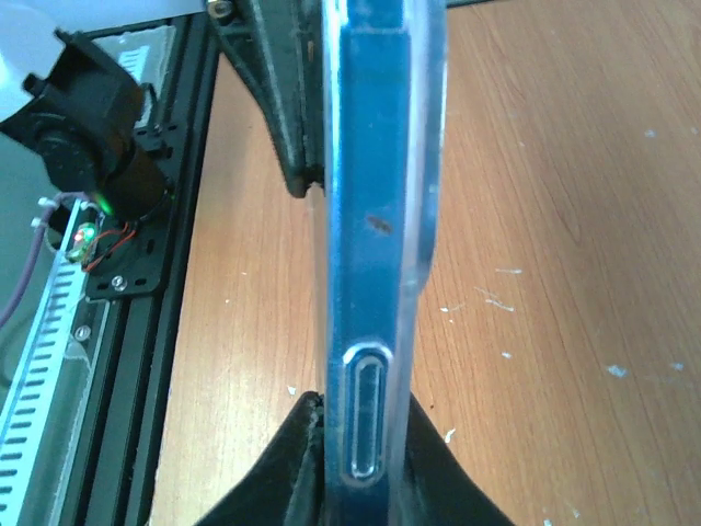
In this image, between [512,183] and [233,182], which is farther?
[233,182]

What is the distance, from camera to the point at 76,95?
0.939 ft

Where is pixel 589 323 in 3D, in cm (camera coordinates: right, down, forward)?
(17.1, 4.5, 30.3)

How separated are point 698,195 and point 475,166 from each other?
17.4 centimetres

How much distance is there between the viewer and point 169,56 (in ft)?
1.716

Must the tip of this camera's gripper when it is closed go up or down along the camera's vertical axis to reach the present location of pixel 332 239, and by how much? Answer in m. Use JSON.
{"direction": "up", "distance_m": 0.035}

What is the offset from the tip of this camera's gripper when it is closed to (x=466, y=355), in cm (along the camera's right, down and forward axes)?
(8.1, 3.5, 21.1)

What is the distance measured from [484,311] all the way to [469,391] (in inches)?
2.38

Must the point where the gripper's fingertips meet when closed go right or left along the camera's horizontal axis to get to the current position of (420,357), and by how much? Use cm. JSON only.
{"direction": "right", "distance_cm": 4.9}

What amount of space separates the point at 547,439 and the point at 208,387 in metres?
0.240

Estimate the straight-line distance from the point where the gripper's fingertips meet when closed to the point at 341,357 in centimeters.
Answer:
4.2

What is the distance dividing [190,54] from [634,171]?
1.632 ft

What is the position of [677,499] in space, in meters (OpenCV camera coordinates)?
(0.192, 0.140, 0.249)

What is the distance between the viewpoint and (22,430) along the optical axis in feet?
1.071

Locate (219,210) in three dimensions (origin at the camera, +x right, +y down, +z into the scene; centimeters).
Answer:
(-12.2, -4.7, 40.2)

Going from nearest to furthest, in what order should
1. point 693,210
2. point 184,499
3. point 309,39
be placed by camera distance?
point 309,39
point 184,499
point 693,210

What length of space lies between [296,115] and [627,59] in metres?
0.467

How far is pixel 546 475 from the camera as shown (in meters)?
0.264

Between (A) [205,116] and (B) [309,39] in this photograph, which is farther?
(A) [205,116]

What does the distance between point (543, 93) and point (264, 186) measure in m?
0.284

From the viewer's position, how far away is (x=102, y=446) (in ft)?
1.024

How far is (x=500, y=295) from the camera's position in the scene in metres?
0.323

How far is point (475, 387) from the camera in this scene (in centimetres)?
29.5

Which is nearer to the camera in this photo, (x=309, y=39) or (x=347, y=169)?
(x=347, y=169)

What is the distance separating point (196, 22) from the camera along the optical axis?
1.814 ft

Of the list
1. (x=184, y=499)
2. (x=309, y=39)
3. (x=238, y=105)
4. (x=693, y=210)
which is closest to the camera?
(x=309, y=39)

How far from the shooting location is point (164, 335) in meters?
0.347
